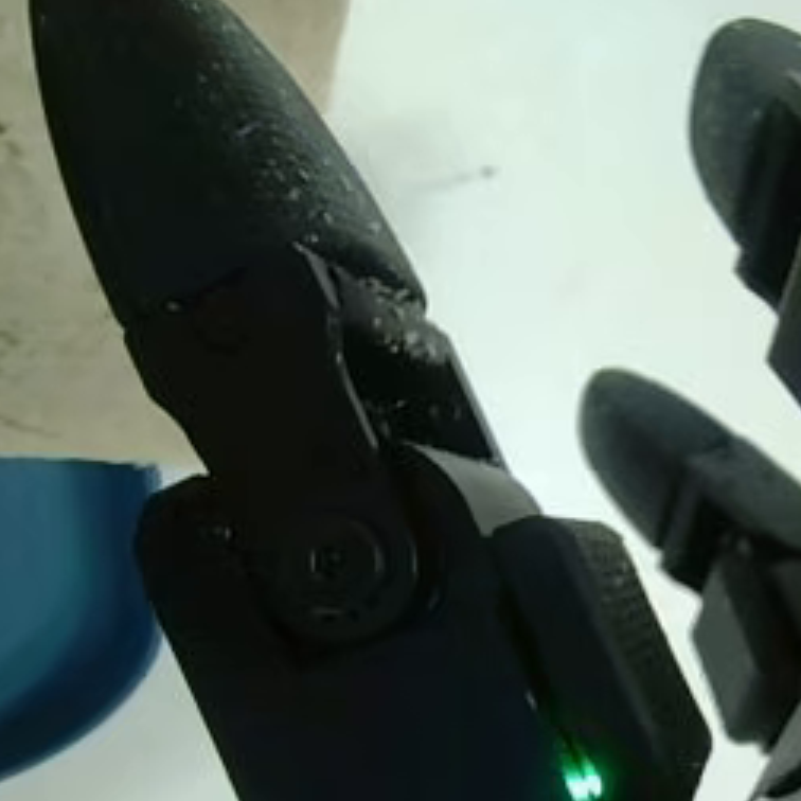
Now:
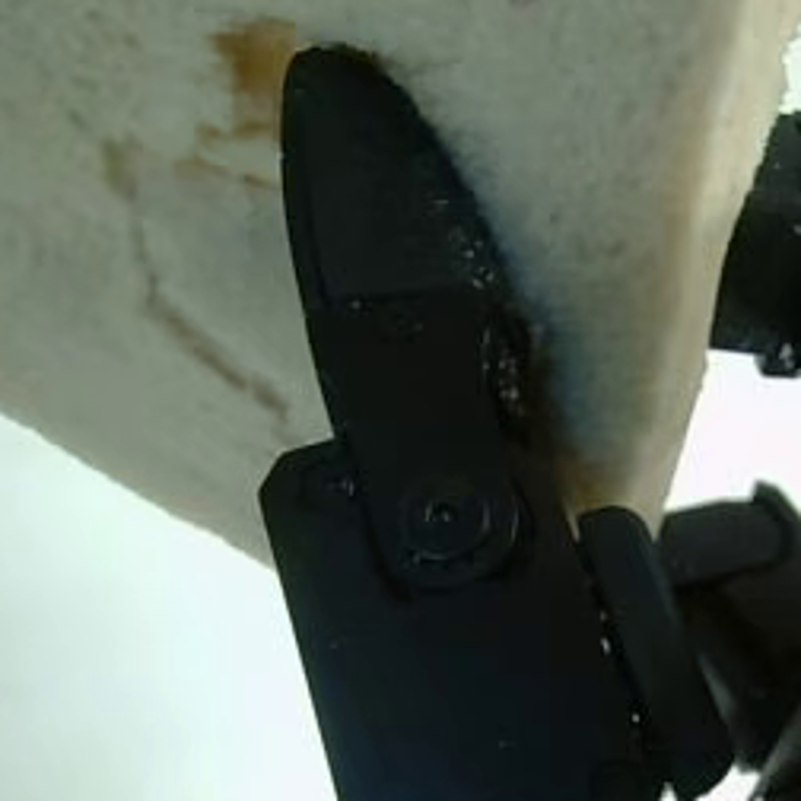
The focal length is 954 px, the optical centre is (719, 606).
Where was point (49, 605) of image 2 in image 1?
hidden
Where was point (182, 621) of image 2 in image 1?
hidden
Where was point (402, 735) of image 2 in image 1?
on the gripper
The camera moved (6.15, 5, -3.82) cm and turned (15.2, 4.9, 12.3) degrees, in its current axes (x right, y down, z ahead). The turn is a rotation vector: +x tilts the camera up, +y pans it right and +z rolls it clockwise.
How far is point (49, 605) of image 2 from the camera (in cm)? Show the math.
Match in image 1: hidden, so can't triangulate
Estimated depth ≈ 23.3 cm
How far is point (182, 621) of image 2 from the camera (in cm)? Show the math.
Match in image 1: hidden, so can't triangulate
Estimated depth ≈ 26.2 cm
